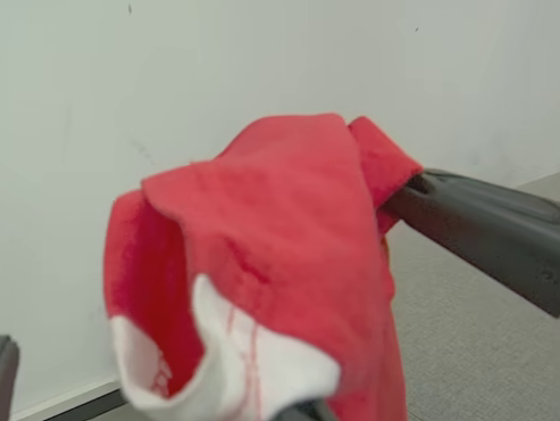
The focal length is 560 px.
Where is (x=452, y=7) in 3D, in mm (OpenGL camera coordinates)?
(260, 315, -1050)

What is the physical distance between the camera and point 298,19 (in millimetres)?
828

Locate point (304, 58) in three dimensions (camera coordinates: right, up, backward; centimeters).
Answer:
(2.8, 20.8, -86.1)

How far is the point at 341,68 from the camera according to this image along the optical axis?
92.2 cm

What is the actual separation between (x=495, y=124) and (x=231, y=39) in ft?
2.41

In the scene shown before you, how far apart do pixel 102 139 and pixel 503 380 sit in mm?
485

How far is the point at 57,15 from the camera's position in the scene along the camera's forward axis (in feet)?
1.91

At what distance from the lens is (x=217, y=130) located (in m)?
0.79

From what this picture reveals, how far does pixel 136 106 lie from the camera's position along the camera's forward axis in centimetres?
68.8

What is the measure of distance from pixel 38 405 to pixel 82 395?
7.4cm

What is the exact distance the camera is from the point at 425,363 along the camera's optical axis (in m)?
0.55

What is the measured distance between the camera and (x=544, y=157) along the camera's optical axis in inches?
61.03

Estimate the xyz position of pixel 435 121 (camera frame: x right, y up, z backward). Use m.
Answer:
(0.265, 0.152, -1.151)

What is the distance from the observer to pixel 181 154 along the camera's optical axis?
2.490 feet

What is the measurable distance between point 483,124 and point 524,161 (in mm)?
262

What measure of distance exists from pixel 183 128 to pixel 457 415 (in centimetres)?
46.2

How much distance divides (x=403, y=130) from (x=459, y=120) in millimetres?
167

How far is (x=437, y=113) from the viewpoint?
45.15 inches
